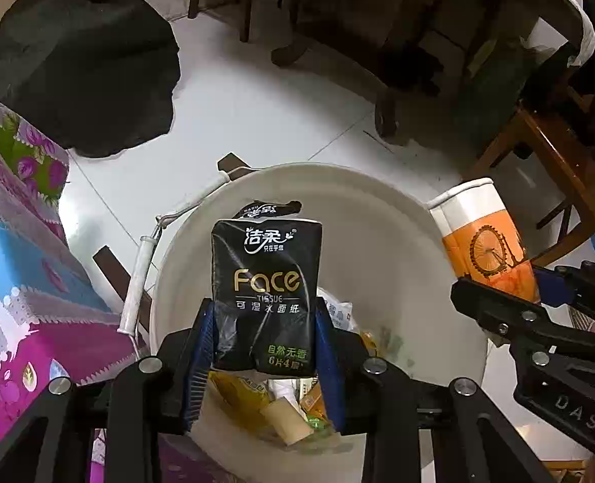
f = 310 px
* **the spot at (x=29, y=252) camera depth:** 0.178 meters
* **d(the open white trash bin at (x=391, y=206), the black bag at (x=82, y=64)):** 0.954 meters
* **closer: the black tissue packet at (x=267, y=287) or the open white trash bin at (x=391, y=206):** the black tissue packet
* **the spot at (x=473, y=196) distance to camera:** 0.135 meters
